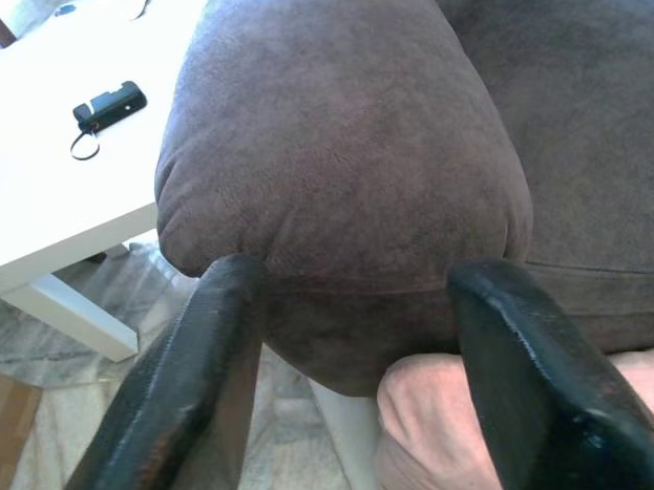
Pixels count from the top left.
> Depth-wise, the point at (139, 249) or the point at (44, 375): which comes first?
the point at (44, 375)
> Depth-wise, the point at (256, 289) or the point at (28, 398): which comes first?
the point at (256, 289)
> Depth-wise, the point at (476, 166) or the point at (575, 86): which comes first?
the point at (476, 166)
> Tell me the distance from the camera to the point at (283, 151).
23.4 cm
